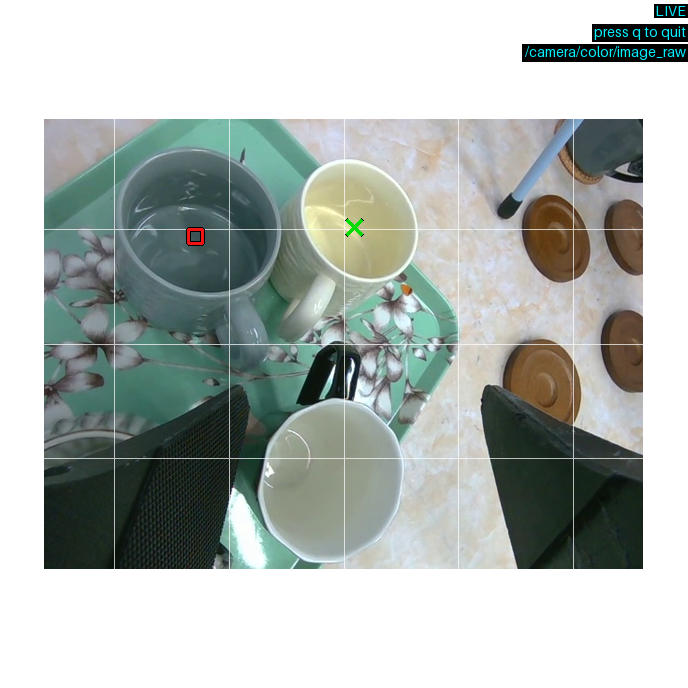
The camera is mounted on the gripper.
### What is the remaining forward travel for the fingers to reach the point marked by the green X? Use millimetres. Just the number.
228

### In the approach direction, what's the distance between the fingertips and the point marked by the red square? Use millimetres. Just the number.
177

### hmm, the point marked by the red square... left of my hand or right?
left

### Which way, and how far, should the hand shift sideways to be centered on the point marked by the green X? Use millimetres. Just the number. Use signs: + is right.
-9

